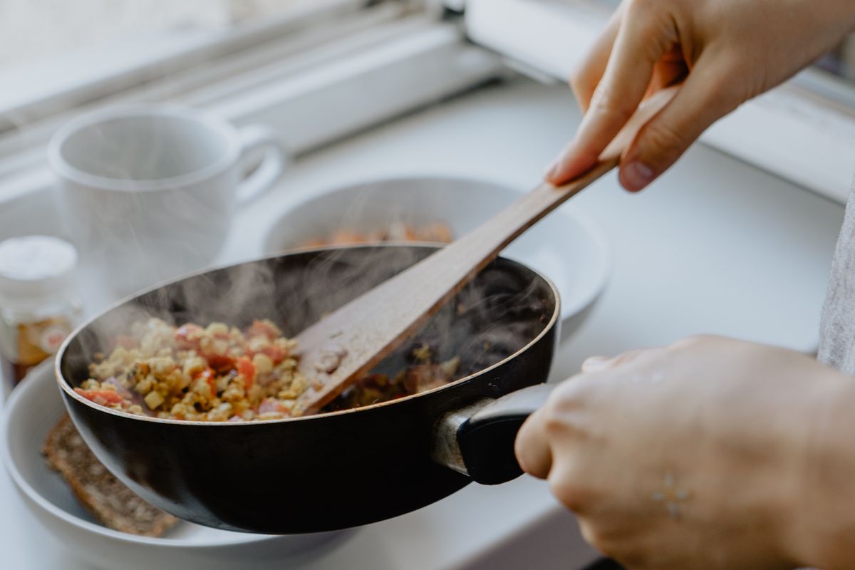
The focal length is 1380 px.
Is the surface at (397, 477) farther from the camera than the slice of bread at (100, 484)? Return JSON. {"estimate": false}
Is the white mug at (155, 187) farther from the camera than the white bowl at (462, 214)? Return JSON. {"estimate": false}
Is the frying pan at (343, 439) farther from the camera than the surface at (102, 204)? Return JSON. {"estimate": false}
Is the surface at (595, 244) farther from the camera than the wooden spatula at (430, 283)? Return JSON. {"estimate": true}
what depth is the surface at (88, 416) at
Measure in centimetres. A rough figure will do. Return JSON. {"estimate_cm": 55}
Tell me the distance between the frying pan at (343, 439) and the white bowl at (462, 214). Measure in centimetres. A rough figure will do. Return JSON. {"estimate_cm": 32}
